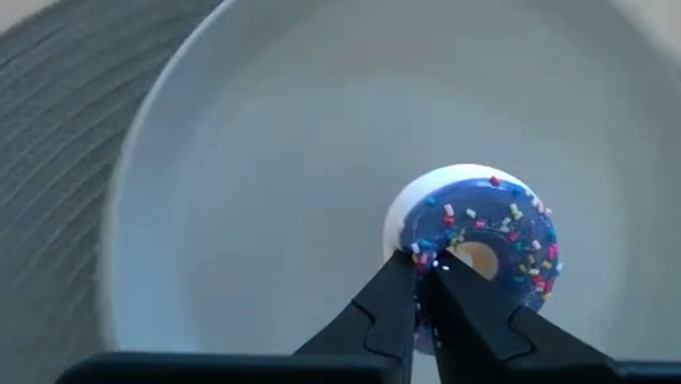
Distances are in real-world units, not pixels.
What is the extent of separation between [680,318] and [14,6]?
0.235 metres

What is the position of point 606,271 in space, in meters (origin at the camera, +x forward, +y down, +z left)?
(0.148, 0.029, -0.095)

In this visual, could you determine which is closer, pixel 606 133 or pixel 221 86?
pixel 221 86

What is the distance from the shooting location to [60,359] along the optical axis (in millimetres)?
128

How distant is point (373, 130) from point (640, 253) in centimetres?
10.6

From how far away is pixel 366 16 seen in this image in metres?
0.133

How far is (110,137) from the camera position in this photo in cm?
13.1

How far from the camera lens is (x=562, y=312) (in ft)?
0.483

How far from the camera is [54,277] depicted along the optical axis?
12.8cm

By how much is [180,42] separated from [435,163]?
8.7 centimetres

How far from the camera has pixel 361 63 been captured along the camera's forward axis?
0.450 feet

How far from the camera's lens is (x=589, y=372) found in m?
0.035

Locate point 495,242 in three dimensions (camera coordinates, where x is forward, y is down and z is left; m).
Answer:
(0.105, 0.012, -0.038)

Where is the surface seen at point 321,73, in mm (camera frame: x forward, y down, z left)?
(136, -37, 6)

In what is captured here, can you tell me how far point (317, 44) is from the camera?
13.4cm

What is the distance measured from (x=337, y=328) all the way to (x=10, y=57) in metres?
0.125

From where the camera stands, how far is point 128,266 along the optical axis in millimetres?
124

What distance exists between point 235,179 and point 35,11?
0.073 meters

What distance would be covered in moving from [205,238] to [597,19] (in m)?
0.142
